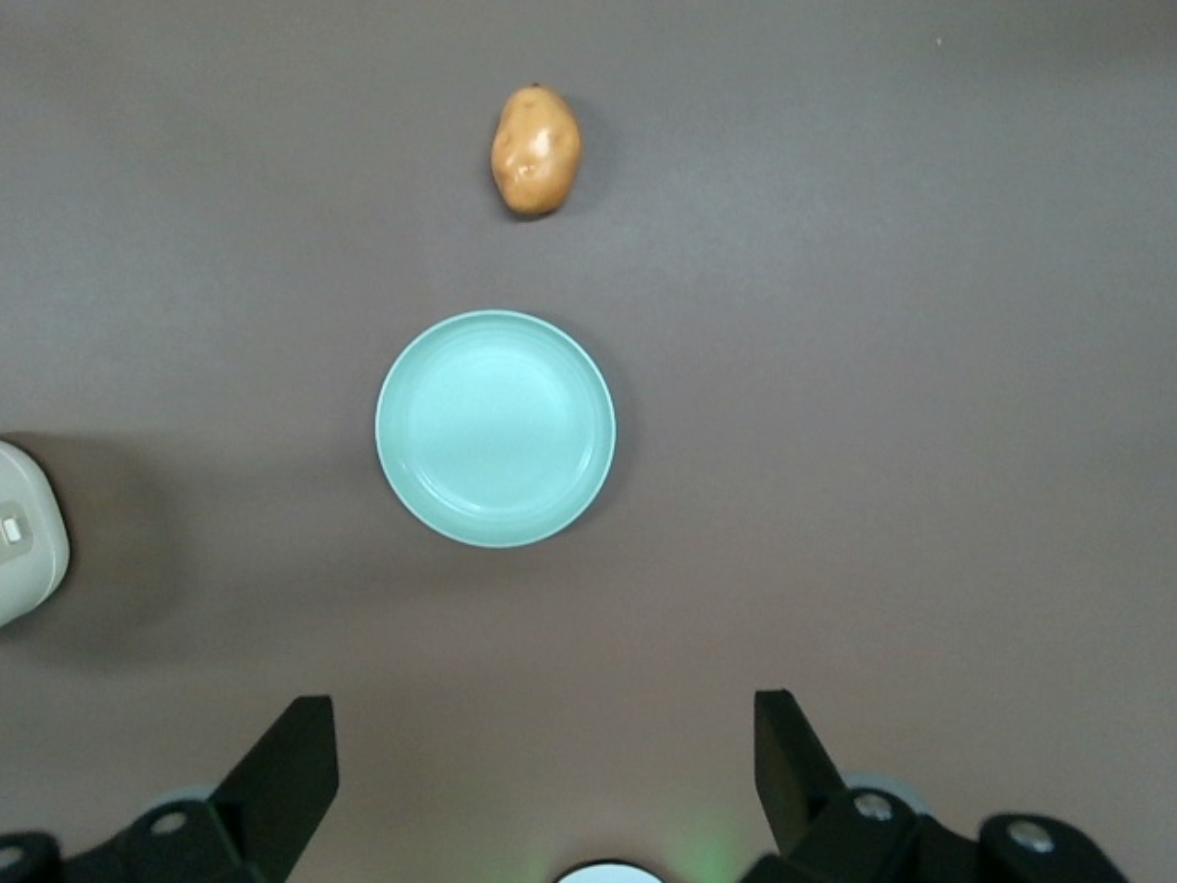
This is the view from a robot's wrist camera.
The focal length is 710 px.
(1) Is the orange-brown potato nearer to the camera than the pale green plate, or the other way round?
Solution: orange-brown potato
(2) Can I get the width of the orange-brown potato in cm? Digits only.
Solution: 6.4
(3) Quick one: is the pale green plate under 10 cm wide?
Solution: No.
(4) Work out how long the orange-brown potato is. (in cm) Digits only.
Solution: 9.1
